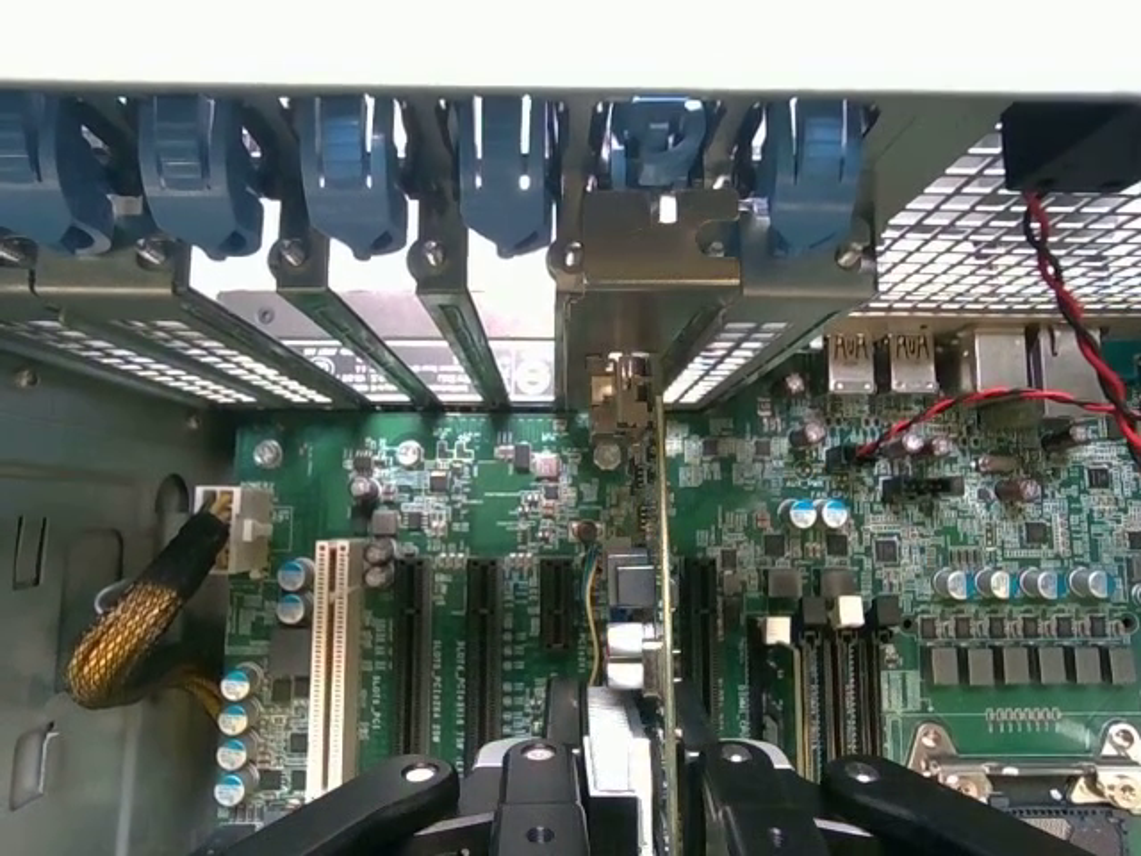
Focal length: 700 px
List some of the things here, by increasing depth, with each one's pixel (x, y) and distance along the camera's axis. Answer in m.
- blue plastic clip: [195, 161], 0.087 m
- blue plastic clip: [54, 188], 0.087 m
- blue plastic clip: [350, 166], 0.088 m
- blue plastic clip: [812, 150], 0.089 m
- blue plastic clip: [505, 193], 0.090 m
- blue plastic clip: [656, 143], 0.095 m
- cylindrical capacitor: [230, 789], 0.185 m
- cylindrical capacitor: [234, 753], 0.187 m
- cylindrical capacitor: [236, 719], 0.188 m
- cylindrical capacitor: [236, 685], 0.189 m
- cylindrical capacitor: [293, 609], 0.193 m
- cylindrical capacitor: [295, 575], 0.194 m
- cylindrical capacitor: [949, 584], 0.198 m
- cylindrical capacitor: [1036, 584], 0.198 m
- cylindrical capacitor: [993, 584], 0.198 m
- cylindrical capacitor: [831, 512], 0.199 m
- black expansion slot: [484, 612], 0.200 m
- cylindrical capacitor: [801, 514], 0.200 m
- cylindrical capacitor: [1084, 582], 0.201 m
- cylindrical capacitor: [1013, 489], 0.202 m

